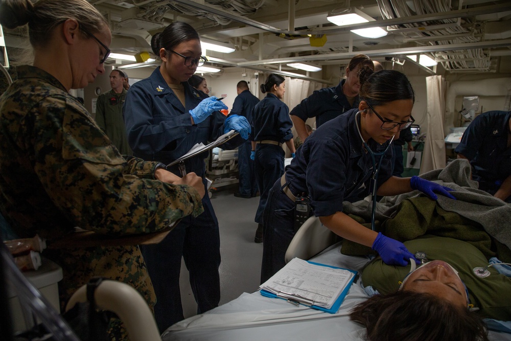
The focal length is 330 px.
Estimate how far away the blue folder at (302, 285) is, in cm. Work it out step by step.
Opposite edges: (263, 282), (342, 303)
Real size ≈ 31.7 cm
Size in pixels = √((342 - 263)² + (303 - 282)²) = 82 px
Distance from the camera = focal length · real size / size in pixels = 330 · 31.7 / 82 = 127.6 cm
